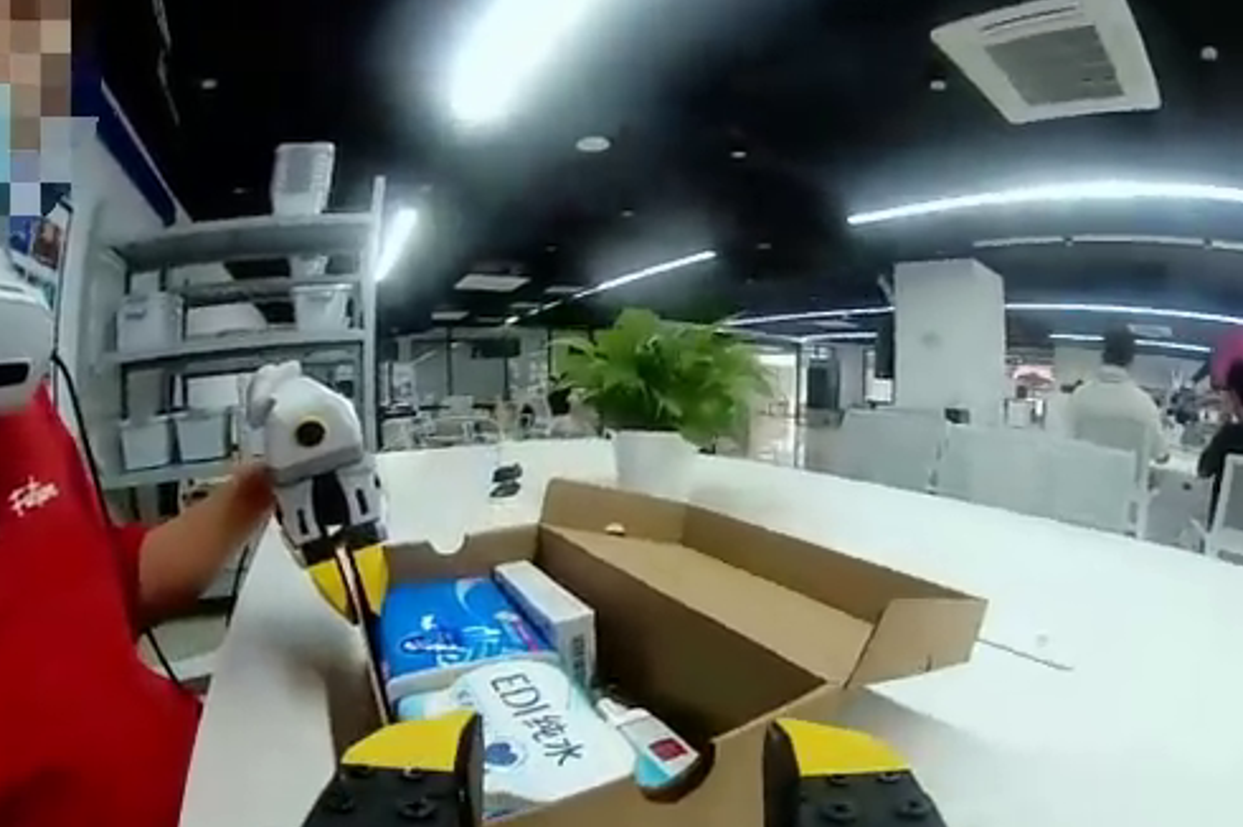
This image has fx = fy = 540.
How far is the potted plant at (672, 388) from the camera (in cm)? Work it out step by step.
Actual size ≈ 26.6 cm
Edge pixels: (605, 427), (744, 347)
Size in the image = √((744 - 605)² + (427 - 347)²) = 160 px
Distance = focal length · actual size / size in the image = 540 · 26.6 / 160 = 89.8 cm
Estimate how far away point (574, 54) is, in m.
2.078
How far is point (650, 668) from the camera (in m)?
0.284
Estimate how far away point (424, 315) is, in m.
4.976
